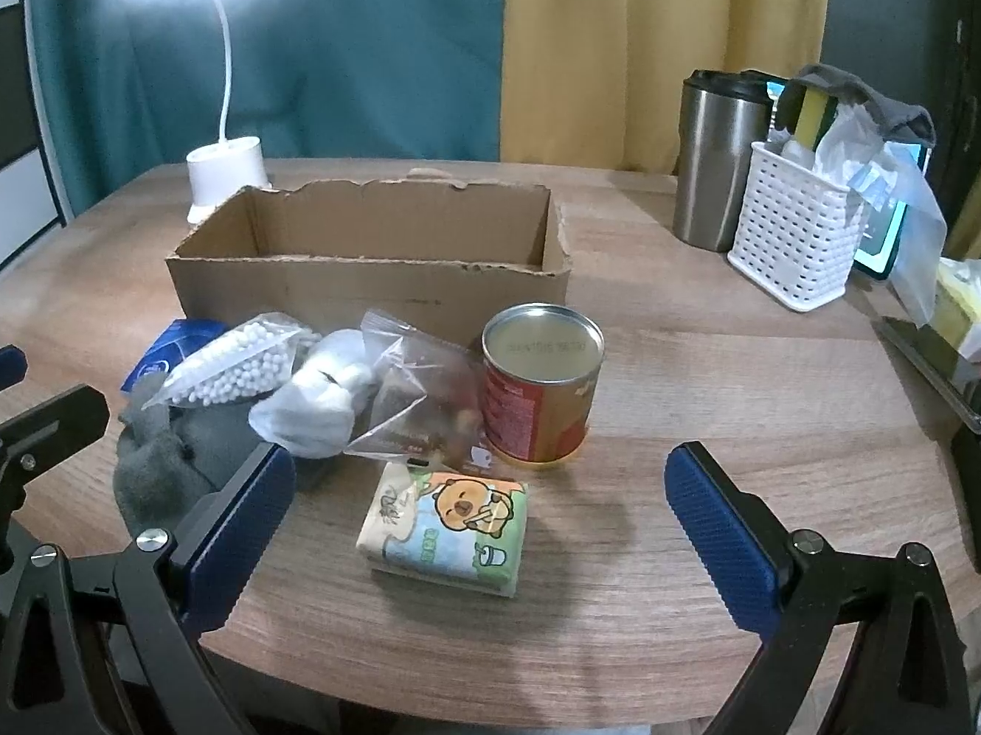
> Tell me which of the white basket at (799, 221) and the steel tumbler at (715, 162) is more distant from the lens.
The steel tumbler
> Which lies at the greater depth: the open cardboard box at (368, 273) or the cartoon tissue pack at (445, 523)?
The open cardboard box
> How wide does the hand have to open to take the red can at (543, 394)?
5.1 centimetres
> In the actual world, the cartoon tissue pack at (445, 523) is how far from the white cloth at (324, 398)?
8.7 centimetres
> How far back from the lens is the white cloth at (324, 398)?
20.9 centimetres
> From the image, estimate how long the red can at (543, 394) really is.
7.8 centimetres
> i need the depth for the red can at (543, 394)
18.6 centimetres
